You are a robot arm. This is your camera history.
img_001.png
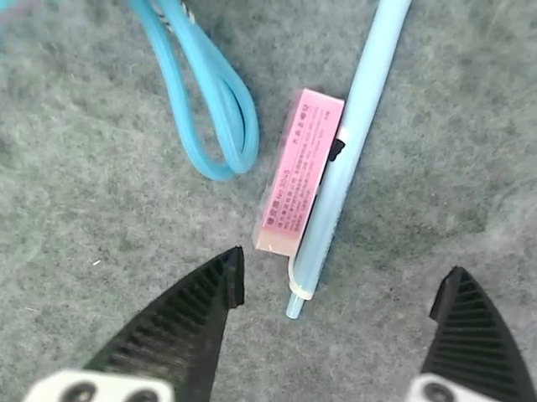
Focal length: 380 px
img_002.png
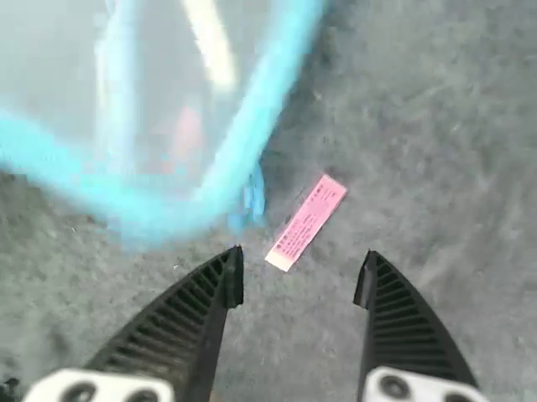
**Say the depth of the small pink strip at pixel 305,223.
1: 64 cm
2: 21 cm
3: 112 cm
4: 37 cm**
2

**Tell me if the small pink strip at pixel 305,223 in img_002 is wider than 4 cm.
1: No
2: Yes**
1

